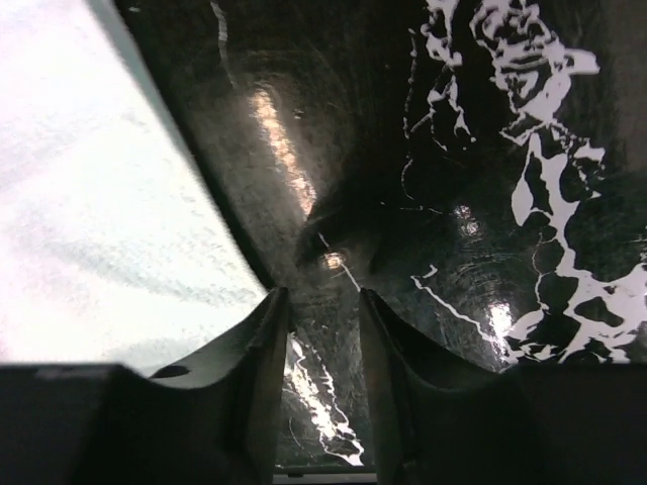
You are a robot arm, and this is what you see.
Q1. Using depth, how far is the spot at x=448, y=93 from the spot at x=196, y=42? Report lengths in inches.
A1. Around 3.1 inches.

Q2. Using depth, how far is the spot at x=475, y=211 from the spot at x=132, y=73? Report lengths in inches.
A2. Around 4.9 inches.

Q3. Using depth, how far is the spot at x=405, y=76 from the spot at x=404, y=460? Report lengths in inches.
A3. Around 3.9 inches.

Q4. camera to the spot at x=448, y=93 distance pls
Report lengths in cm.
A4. Maybe 11.6 centimeters.

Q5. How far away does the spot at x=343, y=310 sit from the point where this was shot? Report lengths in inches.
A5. Somewhere near 6.6 inches.

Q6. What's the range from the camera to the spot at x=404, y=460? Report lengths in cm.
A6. Roughly 7.3 centimeters from the viewpoint.

